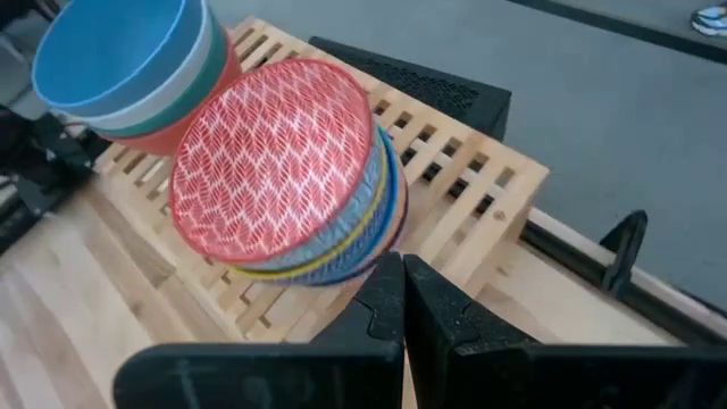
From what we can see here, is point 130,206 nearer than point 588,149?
Yes

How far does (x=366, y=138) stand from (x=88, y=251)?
1.960 feet

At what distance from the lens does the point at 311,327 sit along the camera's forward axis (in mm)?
270

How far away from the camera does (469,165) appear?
314 mm

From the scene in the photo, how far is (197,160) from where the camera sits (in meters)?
0.207

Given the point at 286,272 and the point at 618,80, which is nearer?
the point at 286,272

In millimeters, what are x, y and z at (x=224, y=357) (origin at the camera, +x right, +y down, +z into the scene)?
(-14, 14, 34)

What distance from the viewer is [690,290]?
1.037 meters

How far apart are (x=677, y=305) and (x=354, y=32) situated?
1715mm

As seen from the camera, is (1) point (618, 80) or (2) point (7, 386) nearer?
(2) point (7, 386)

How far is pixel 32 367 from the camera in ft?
1.665

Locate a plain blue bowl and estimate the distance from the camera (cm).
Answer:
(114, 51), 33.4 cm

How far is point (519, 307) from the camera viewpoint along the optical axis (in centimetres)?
40.9

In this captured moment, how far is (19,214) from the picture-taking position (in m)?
0.605

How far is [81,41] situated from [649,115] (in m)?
1.577

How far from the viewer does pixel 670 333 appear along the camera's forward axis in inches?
14.07

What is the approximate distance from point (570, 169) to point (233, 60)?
1.236 m

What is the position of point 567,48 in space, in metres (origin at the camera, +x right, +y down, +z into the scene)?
(0.795, -0.639, 1.466)
